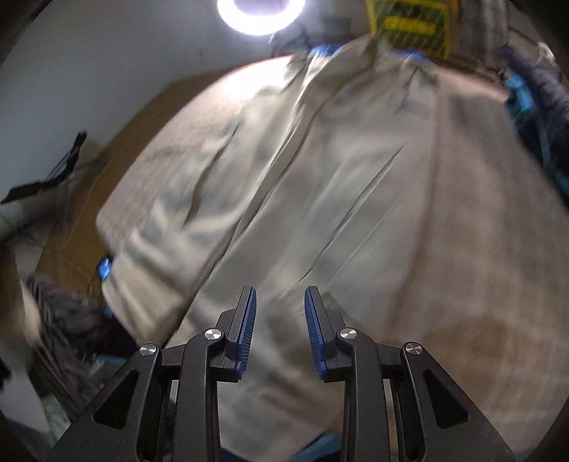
Camera-to-surface at x=261, y=205 range? In centimeters, please. Leave out the unit.
20.3
Tell me how far into the scene the surface at x=452, y=341 sits, measured from the camera. In centimeters, please. Leave out the unit.
11.8
Give me the depth of the surface at x=464, y=201. In centimeters, please. Leave out the unit.
16.2
Tell me the distance between the camera and the surface at x=424, y=179. In centimeters, please. Leave out the unit.
17.5
How far does the camera sit from the surface at x=432, y=206? In centimeters, please. Leave out the unit.
16.4
Given 44 cm, is the surface at x=389, y=193 nearer the camera than that? Write 1 for yes and 0 for no.
1
Estimate the distance from the camera to the surface at x=278, y=358. In centimeters, please. Leave out the unit.
15.1
